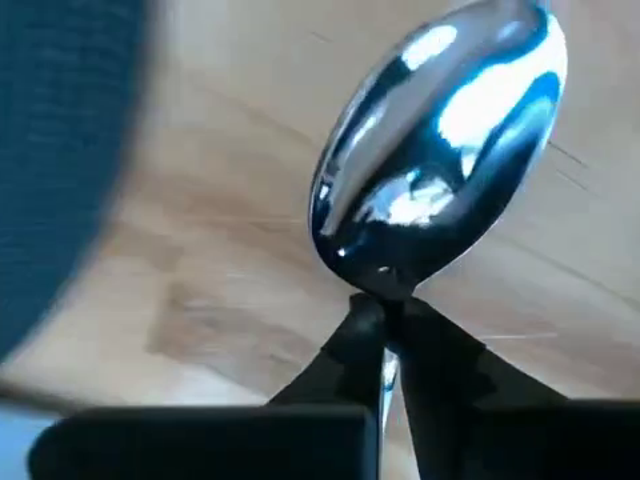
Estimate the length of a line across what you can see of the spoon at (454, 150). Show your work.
Real size ~ 4.2 cm
Edge pixels: (359, 87), (515, 191)
Apparent size = sqrt((515 - 359)**2 + (191 - 87)**2) = 187 px
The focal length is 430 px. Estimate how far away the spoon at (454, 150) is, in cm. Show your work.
Distance from the camera = focal length * real size / apparent size = 430 * 4.2 / 187 = 9.7 cm
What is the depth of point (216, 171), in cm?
10.5
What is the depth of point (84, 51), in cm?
9.5
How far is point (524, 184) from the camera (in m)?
0.099
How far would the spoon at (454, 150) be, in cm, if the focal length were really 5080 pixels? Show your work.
Distance from the camera = focal length * real size / apparent size = 5080 * 4.2 / 187 = 114.1 cm
